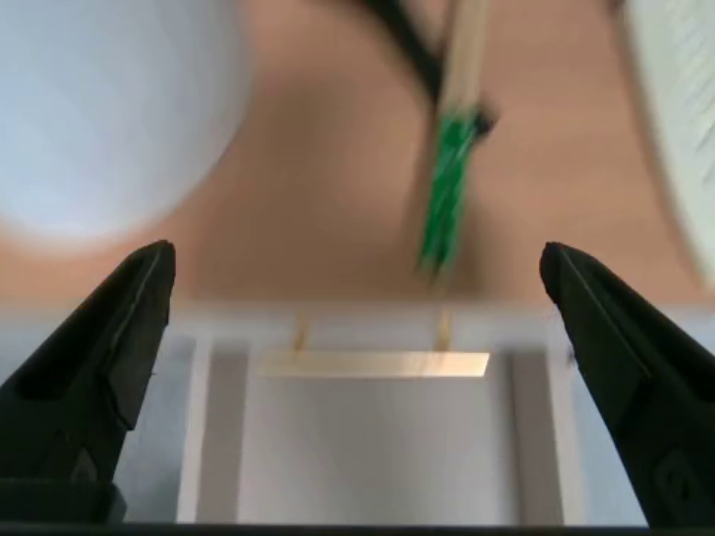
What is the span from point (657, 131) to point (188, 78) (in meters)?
0.207

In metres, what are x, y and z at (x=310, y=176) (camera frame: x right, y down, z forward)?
(-0.024, -0.046, 0.242)

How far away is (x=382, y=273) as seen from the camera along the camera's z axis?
226mm

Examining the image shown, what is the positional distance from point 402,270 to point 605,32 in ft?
0.536

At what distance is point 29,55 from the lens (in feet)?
0.429

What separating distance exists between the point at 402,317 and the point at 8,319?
0.197 meters

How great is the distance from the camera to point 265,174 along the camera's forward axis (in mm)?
242

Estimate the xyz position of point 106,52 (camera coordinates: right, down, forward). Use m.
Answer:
(-0.080, -0.069, 0.150)

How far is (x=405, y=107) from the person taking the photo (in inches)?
9.84

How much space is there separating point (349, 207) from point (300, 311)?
0.055 m

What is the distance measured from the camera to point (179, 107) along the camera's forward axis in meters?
0.196

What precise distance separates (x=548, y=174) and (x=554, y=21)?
0.095 meters

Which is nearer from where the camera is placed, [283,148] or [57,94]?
[57,94]

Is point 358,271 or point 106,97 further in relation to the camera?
point 358,271

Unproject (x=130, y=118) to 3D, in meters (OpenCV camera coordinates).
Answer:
(-0.085, -0.056, 0.176)

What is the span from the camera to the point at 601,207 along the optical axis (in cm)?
22.5

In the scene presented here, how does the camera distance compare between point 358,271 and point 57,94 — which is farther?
point 358,271

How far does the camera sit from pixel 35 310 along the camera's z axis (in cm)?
23.4

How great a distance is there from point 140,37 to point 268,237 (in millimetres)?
102

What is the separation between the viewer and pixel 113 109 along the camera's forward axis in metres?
0.168

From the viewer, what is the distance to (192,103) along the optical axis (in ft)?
0.666
